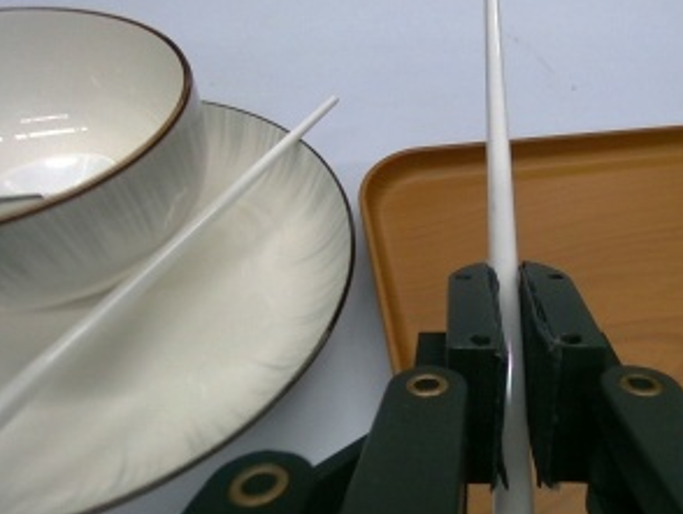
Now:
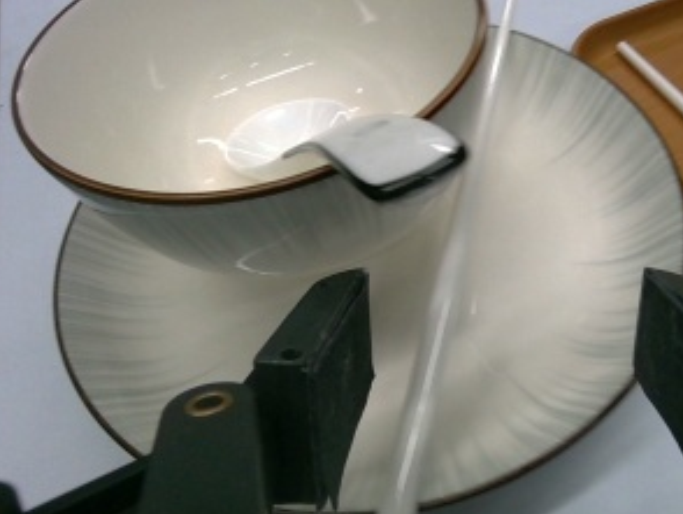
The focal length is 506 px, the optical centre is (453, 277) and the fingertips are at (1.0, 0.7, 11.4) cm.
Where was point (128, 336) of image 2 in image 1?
out of view
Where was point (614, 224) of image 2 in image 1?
[301, 333]
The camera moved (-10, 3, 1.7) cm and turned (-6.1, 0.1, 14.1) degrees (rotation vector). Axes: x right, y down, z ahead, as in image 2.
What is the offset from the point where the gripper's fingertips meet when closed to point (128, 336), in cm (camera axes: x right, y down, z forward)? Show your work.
In image 1: out of view, so can't triangulate
Depth ≈ 14.2 cm
Right of the camera = (x - centre x) × depth / focal length = (128 - 453) × 14.2 / 506 = -9.1 cm
Down from the camera = (y - centre y) × depth / focal length = (336 - 277) × 14.2 / 506 = 1.7 cm
From the fingertips = (right, down, depth) - fingertips = (-9.1, 1.7, 14.2) - (1.0, 0.7, 11.4) = (-10.1, 1.0, 2.8) cm
Between the fingers? no
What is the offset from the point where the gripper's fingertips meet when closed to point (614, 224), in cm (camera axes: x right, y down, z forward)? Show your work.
In image 1: (301, 333)
Lens distortion: small
Corrected for the turn = (301, 333) rotated by (6.1, -0.1, -14.1) degrees = (313, 314)
Parallax in x = 313 - 614 = -301 px
Pixels from centre = 313 - 453 = -140 px
Depth = (focal length × move right - pixels from centre × move ahead) / parallax = (506 × (-10) - (-140) × 1.7) / (-301) = (-5060 - (-238)) / (-301) = -4822 / (-301) = 16.0 cm
Right of the camera = (x - centre x) × depth / focal length = (614 - 453) × 16.0 / 506 = 5.1 cm
Down from the camera = (y - centre y) × depth / focal length = (224 - 277) × 16.0 / 506 = -1.7 cm
From the fingertips = (right, down, depth) - fingertips = (5.1, -1.7, 16.0) - (1.0, 0.7, 11.4) = (4.1, -2.4, 4.6) cm
Between the fingers? no
